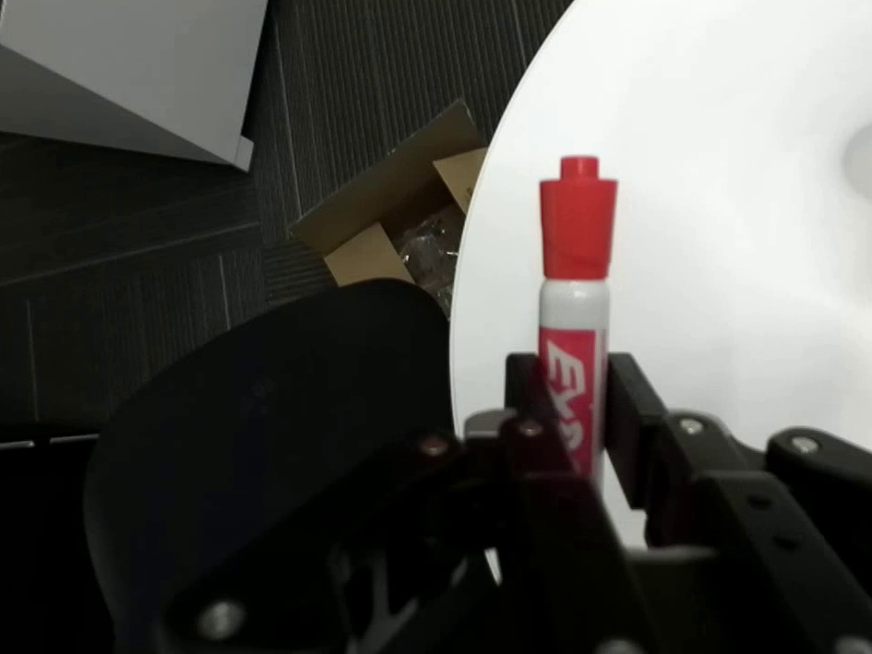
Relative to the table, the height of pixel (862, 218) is 0 centimeters.
